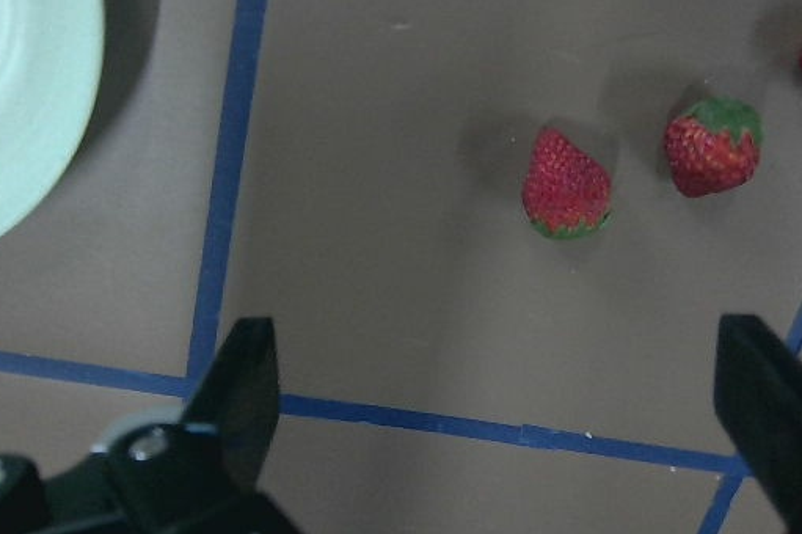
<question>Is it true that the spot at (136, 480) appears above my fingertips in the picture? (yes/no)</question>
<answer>No.</answer>
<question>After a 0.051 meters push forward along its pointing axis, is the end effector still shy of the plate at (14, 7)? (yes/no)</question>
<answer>Yes.</answer>
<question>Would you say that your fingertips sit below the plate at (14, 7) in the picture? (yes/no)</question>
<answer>Yes.</answer>
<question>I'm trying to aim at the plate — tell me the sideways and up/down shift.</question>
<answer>Roughly 0.149 meters left and 0.070 meters up.</answer>
